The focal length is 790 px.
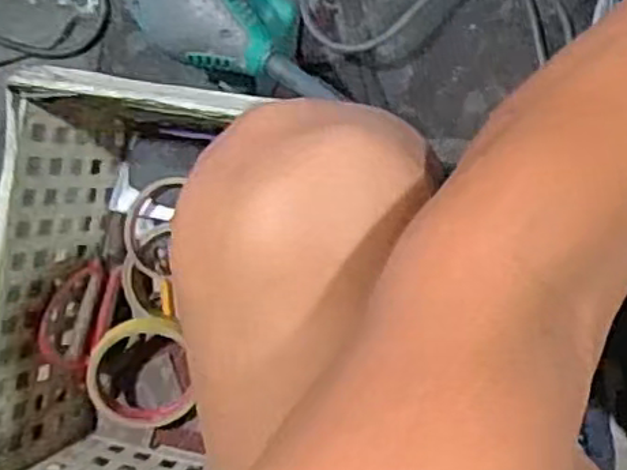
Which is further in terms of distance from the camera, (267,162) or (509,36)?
(509,36)

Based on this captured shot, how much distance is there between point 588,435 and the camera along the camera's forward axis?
53.1 centimetres

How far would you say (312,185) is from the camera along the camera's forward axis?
252mm

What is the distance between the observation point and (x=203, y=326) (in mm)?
273

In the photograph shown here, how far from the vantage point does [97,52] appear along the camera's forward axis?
72.9 centimetres

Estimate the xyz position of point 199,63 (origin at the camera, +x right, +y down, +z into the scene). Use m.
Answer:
(-0.079, -0.122, 0.563)

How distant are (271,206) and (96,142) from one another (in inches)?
17.95

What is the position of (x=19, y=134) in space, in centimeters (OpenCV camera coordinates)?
(-20.8, -7.4, 59.3)

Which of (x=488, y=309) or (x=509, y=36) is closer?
(x=488, y=309)

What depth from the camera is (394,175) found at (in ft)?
0.831

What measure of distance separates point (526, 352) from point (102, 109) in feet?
1.781

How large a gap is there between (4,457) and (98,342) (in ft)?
0.344

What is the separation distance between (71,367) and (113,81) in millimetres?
255

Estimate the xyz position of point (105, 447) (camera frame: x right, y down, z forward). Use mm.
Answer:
(-174, 180, 722)

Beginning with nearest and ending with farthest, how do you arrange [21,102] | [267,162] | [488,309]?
[488,309]
[267,162]
[21,102]

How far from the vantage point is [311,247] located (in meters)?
0.250

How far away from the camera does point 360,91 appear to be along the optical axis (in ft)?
2.120

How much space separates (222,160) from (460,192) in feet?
0.308

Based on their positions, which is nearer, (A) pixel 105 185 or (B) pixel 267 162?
(B) pixel 267 162

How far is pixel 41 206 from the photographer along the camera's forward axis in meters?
0.636

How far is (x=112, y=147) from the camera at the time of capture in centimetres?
69.3

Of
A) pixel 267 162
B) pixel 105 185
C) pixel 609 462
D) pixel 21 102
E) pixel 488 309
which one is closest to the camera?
pixel 488 309

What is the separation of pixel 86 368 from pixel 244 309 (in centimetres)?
46.5
